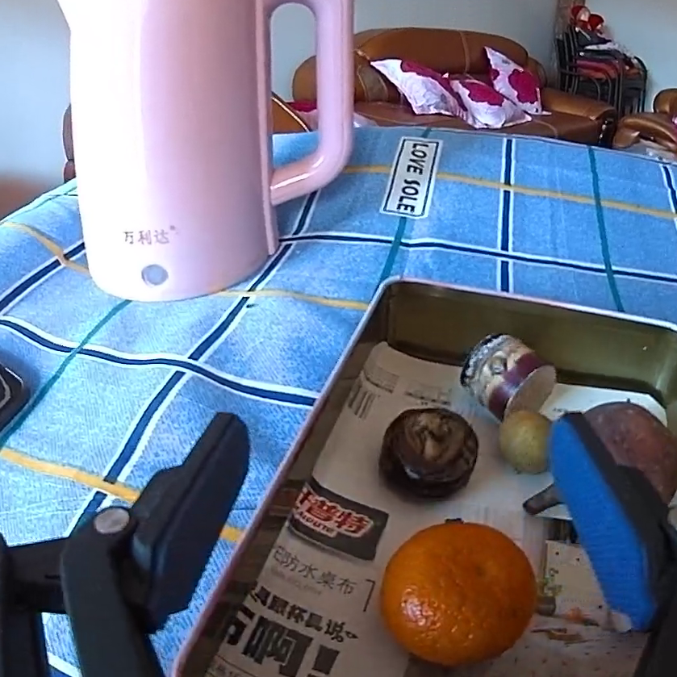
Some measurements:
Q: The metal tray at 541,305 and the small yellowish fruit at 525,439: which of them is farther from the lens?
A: I'd go with the metal tray.
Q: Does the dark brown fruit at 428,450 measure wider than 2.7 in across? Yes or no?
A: No
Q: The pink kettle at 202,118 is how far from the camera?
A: It's 25.4 cm away.
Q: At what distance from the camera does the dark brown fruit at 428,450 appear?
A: That's 17.4 cm.
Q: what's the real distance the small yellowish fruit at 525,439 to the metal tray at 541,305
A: About 6.7 cm.
